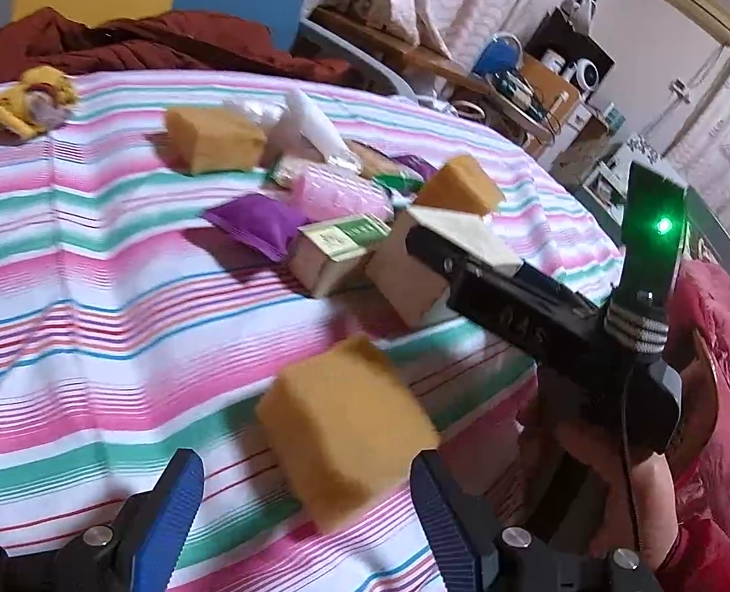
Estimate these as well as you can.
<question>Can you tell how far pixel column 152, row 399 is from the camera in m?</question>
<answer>~0.157 m</answer>
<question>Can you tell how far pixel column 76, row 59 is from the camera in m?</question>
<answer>~0.365 m</answer>
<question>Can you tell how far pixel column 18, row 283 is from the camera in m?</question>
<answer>~0.152 m</answer>
